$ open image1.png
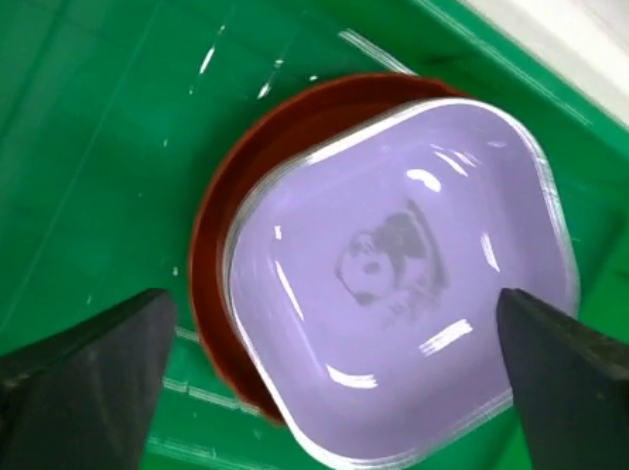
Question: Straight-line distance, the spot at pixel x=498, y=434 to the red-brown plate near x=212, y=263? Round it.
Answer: roughly 21 cm

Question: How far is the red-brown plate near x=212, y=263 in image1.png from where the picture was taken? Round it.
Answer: Somewhere near 24 cm.

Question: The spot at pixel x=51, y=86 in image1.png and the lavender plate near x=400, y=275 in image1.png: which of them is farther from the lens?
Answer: That would be the lavender plate near x=400, y=275 in image1.png.

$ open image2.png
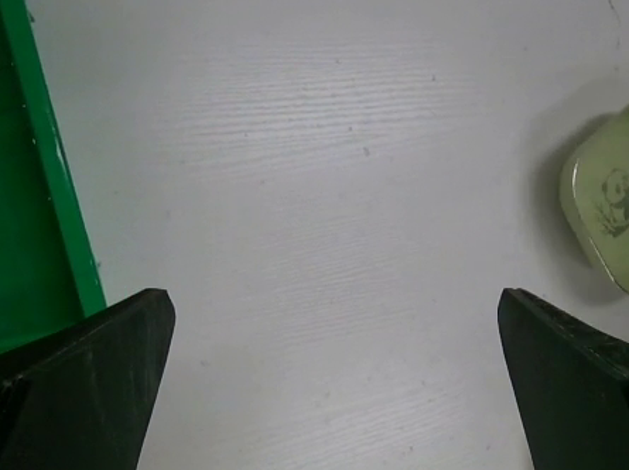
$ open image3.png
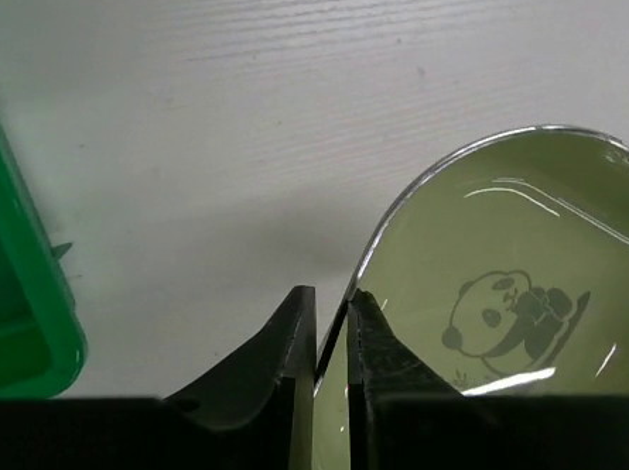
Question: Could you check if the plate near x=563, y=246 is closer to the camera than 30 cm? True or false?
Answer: True

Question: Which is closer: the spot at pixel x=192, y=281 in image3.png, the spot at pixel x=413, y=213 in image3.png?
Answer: The nearer one is the spot at pixel x=413, y=213 in image3.png.

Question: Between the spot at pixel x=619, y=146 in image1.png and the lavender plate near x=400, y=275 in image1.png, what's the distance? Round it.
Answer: Straight line: 11 cm.

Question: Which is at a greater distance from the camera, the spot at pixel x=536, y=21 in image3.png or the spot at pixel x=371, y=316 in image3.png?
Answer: My answer is the spot at pixel x=536, y=21 in image3.png.

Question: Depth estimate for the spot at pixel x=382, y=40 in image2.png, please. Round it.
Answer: I'd say 39 cm.

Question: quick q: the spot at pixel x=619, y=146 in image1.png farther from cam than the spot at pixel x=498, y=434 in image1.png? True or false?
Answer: False

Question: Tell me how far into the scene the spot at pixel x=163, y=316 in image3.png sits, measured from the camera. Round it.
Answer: 29 cm from the camera.

